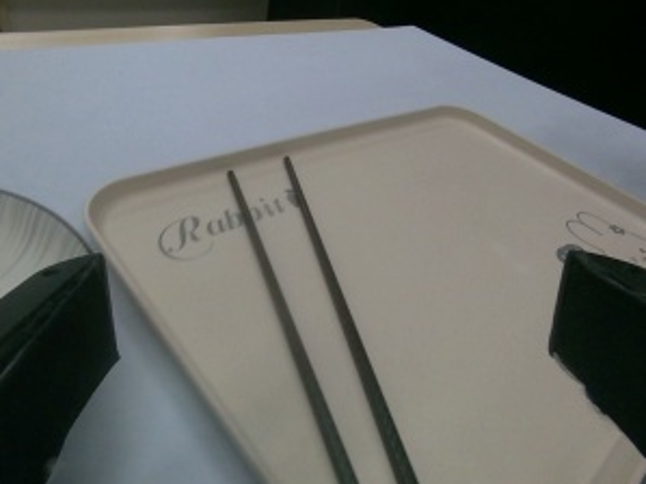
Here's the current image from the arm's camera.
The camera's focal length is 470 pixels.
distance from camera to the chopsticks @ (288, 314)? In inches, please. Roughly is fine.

Around 9 inches

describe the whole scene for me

A light beige tray with rounded corners sits on a pale surface, with two dark chopsticks lying side by side on it. The tray has decorative lettering and a line drawing at the right, and part of a round striped dish shows at the left edge. Black gripper fingers come in from both sides, and the background at the top right is very dark.

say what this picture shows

A pair of dark chopsticks lies on a beige tray with printed lettering, seen between two black gripper fingers.

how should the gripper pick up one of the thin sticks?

Close the jaws gently across its narrow width near the middle so it doesn't roll or tip.

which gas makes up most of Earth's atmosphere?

nitrogen

